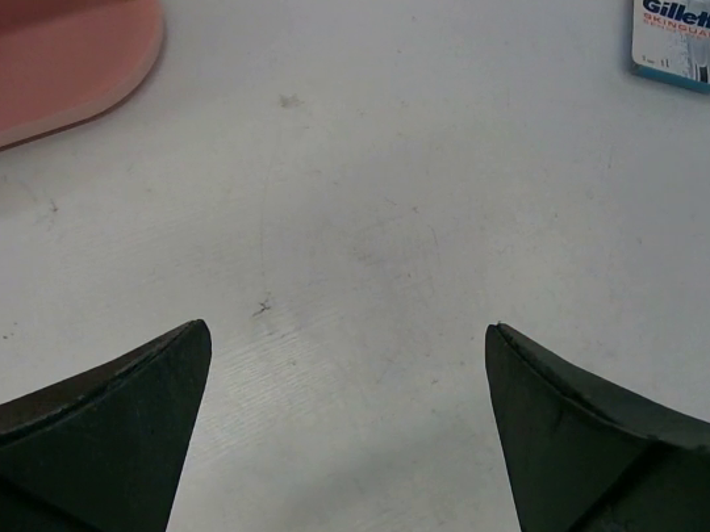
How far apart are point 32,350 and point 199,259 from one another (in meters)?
0.124

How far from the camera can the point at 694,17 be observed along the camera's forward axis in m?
0.462

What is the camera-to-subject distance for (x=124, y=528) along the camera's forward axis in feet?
0.325

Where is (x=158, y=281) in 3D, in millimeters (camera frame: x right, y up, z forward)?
(-139, -11, 368)

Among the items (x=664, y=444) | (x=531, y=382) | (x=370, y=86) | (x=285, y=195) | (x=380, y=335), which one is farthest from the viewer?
(x=370, y=86)

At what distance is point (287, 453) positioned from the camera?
0.341 metres

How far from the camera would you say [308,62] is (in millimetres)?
434

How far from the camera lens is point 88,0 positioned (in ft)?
1.301

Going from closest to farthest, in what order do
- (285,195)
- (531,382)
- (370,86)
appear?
(531,382) < (285,195) < (370,86)

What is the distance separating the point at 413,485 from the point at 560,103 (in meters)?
0.337

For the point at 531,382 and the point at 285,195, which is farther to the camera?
the point at 285,195

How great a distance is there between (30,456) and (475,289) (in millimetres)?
342

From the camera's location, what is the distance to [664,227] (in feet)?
1.368

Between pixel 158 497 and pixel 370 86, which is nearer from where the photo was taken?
pixel 158 497

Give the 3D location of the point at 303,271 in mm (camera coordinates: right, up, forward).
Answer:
(-38, -4, 379)

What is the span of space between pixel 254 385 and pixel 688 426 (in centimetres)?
30.6

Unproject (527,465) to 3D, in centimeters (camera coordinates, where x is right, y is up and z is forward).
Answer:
(3.8, -4.4, 11.2)

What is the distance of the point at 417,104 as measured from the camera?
43.1cm

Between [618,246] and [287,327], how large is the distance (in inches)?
10.60

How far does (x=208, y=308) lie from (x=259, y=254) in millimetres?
53

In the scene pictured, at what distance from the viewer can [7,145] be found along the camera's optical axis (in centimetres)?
38.7

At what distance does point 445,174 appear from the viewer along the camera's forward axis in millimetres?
414

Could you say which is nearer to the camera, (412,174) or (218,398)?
(218,398)
